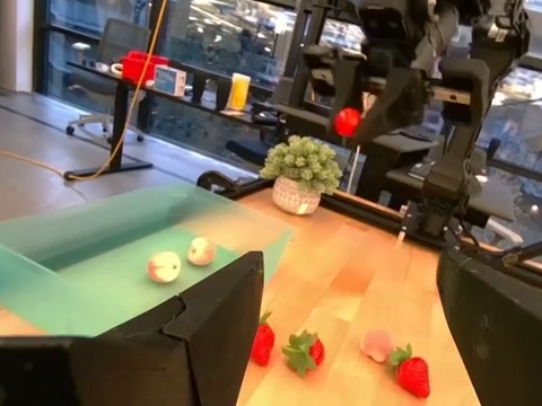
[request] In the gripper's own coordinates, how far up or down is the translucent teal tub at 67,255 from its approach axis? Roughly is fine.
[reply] Go 5 in down.
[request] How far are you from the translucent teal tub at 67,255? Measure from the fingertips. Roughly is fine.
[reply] That's about 15 in.
